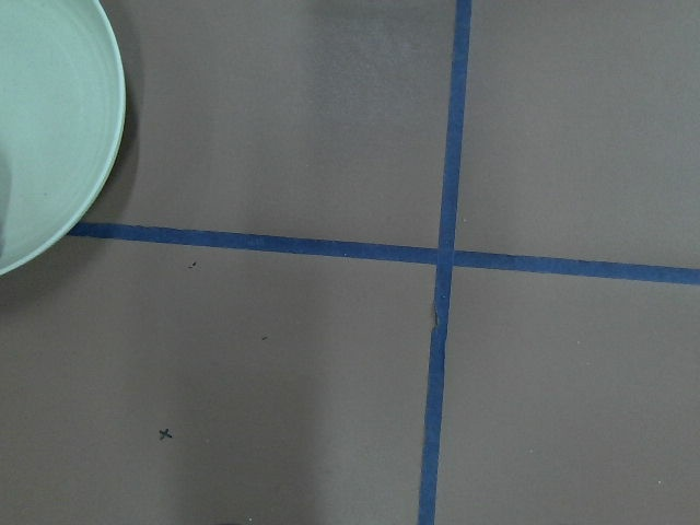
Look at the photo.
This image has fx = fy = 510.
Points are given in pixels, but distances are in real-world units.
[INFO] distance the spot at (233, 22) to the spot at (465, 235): 21 cm
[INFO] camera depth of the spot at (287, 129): 33 cm
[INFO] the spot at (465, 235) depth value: 32 cm
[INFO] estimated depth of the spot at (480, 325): 32 cm
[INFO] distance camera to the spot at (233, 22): 33 cm
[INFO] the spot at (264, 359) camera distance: 32 cm
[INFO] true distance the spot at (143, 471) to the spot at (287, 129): 23 cm
